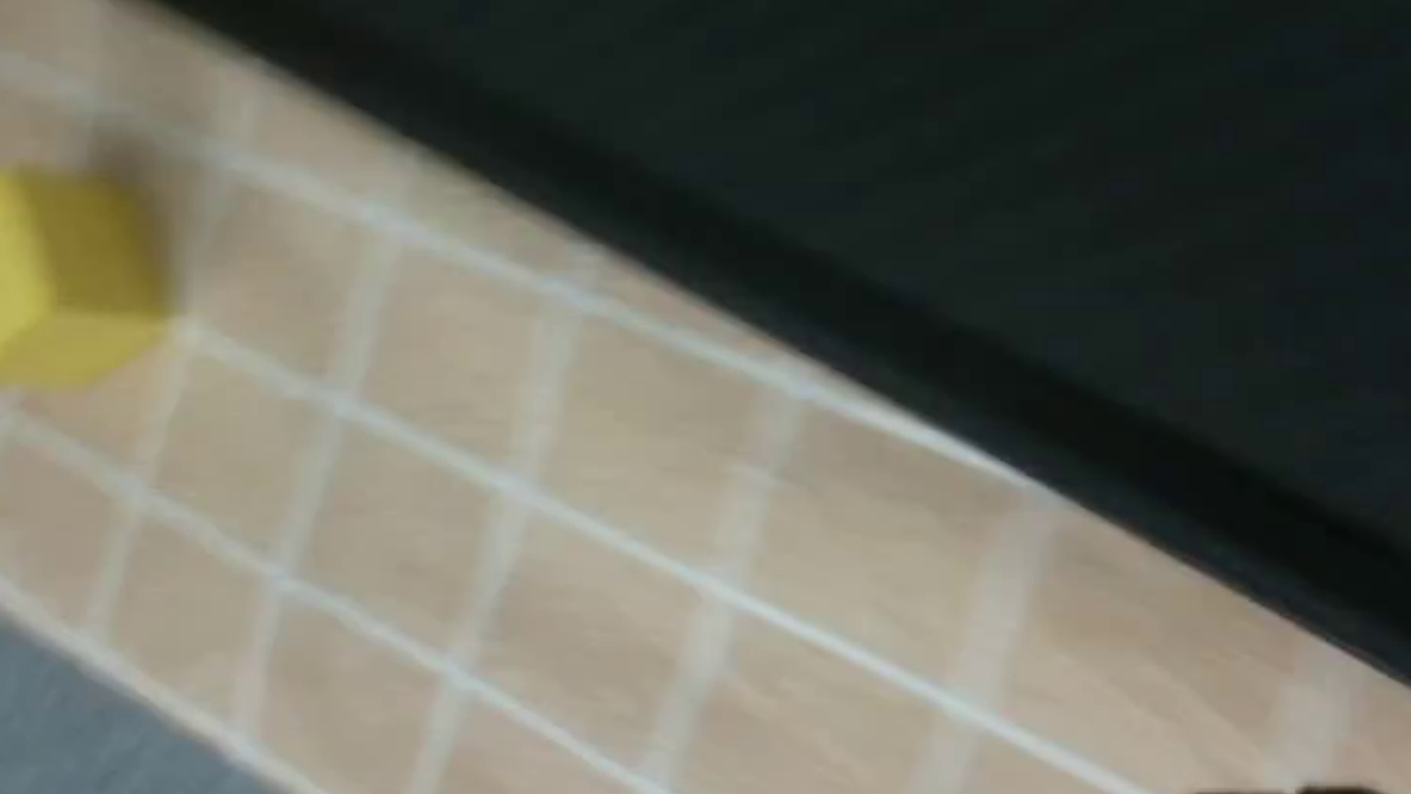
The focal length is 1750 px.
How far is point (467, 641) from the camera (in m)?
0.337
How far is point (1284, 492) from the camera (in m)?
0.256
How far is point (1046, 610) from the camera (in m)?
0.275
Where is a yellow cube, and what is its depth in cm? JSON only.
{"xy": [43, 275], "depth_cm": 36.4}
